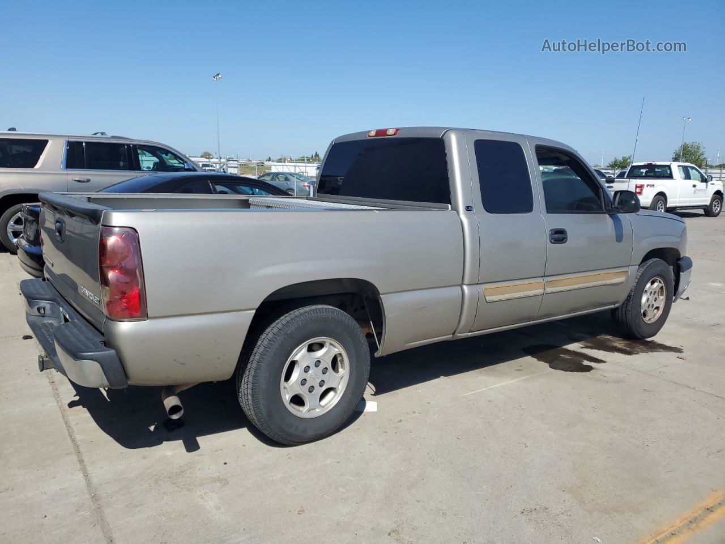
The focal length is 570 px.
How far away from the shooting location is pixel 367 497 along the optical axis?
295cm

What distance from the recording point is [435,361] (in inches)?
196

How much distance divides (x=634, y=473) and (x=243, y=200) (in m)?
3.81

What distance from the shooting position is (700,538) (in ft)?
8.96

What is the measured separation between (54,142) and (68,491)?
757cm

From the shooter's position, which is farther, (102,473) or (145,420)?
(145,420)

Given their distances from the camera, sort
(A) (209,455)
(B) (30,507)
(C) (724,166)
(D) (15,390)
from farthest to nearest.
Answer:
(C) (724,166) → (D) (15,390) → (A) (209,455) → (B) (30,507)

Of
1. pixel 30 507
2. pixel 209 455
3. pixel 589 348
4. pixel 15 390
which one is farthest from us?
pixel 589 348

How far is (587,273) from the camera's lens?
15.7 feet

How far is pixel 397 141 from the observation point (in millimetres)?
4504

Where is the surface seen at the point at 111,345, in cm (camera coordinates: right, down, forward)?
(-123, 36, 281)

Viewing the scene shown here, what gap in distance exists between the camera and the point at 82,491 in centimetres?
291

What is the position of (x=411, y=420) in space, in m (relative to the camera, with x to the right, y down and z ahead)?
(0.33, 0.99, 3.82)

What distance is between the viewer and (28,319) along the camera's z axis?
11.9 feet

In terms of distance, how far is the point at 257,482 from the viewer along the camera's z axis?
3055 millimetres

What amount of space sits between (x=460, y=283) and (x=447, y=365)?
4.03ft

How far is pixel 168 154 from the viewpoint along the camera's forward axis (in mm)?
9812

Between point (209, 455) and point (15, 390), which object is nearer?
point (209, 455)

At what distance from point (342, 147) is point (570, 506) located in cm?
347

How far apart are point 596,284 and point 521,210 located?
3.82 feet

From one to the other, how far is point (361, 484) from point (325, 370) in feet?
2.27

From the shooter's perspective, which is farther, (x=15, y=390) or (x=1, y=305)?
(x=1, y=305)

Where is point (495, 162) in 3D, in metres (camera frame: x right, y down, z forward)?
(0.99, -0.81, 4.26)
